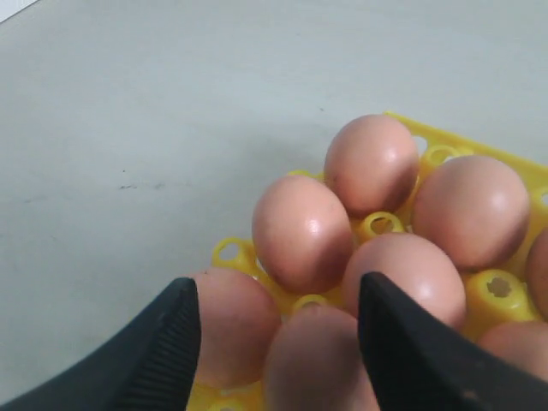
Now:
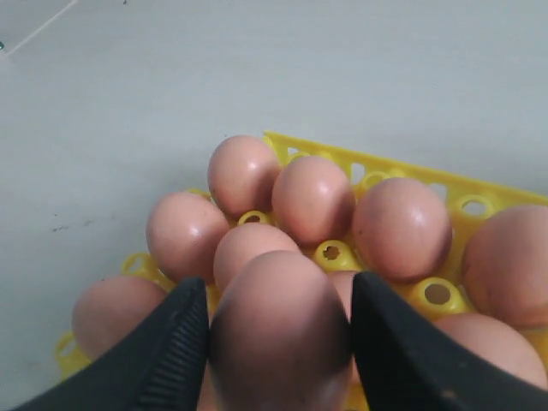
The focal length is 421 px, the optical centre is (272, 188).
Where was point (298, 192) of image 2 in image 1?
[466, 201]
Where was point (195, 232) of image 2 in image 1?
[319, 229]
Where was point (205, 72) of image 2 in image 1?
[298, 33]
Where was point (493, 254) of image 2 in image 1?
out of view
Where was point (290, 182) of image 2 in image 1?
[455, 187]
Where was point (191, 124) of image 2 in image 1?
[280, 91]
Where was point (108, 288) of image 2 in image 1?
[212, 284]
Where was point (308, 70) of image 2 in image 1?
[425, 45]
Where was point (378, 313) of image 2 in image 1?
on the gripper
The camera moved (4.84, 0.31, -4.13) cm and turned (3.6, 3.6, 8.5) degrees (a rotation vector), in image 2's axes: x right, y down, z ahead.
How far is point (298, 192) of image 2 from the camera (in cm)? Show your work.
In image 1: (466, 201)
Lens distortion: small
Without the rotation = (466, 201) rotated by (-3.6, -3.6, -8.5) degrees = (437, 201)
Disparity in x = 437 - 298 = 139 px
Pixels from centre = 437 - 272 = 165 px
Depth = (focal length · move right - pixels from centre · move ahead) / disparity = (421 · 4.84 - 165 · (-4.13)) / 139 = (2037.64 - (-681.45)) / 139 = 2719.09 / 139 = 19.6 cm
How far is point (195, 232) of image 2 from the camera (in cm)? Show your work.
In image 1: (319, 229)
Lens distortion: small
Without the rotation = (319, 229) rotated by (-3.6, -3.6, -8.5) degrees = (300, 250)
Disparity in x = 300 - 195 = 105 px
Pixels from centre = 300 - 272 = 28 px
Depth = (focal length · move right - pixels from centre · move ahead) / disparity = (421 · 4.84 - 28 · (-4.13)) / 105 = (2037.64 - (-115.64)) / 105 = 2153.28 / 105 = 20.5 cm
